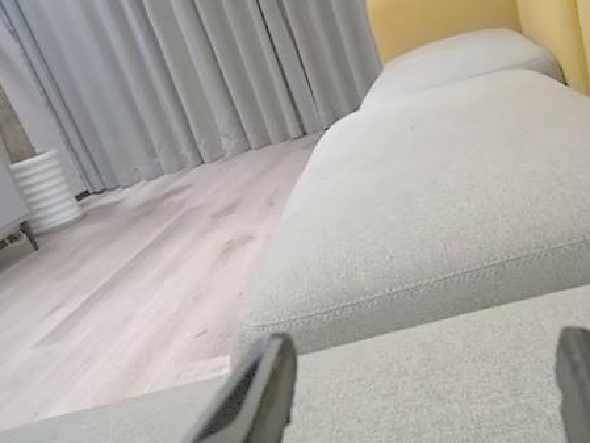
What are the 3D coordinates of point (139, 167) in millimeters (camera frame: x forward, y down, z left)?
(4055, -298, 876)

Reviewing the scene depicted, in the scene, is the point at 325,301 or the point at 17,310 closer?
the point at 325,301

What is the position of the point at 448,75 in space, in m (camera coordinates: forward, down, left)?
(1.779, -0.398, -0.419)

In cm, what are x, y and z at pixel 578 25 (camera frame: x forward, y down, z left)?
(148.7, -46.4, -66.3)

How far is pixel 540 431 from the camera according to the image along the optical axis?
279mm

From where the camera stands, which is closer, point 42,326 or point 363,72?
point 42,326

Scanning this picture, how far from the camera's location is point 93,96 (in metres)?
3.983

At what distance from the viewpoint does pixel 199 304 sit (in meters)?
1.772

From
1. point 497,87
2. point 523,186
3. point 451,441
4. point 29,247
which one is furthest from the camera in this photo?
point 29,247

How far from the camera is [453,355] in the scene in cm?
37.8

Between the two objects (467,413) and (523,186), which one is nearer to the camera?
(467,413)

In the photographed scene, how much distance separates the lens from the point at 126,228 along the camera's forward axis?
2992 mm

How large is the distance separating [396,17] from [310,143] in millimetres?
897

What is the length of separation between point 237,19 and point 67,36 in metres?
0.944

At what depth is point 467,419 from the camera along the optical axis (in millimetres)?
307

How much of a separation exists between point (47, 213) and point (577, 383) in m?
3.501

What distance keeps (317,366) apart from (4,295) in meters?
2.354

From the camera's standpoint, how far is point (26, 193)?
10.883 feet

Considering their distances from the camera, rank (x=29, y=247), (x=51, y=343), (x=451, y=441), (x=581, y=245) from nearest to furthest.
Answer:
(x=451, y=441)
(x=581, y=245)
(x=51, y=343)
(x=29, y=247)

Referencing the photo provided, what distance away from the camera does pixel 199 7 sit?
3.717 metres

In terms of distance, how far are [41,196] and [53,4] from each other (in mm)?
1164

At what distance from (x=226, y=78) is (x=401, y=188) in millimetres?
3121

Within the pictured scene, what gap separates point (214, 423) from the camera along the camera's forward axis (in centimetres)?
8.8
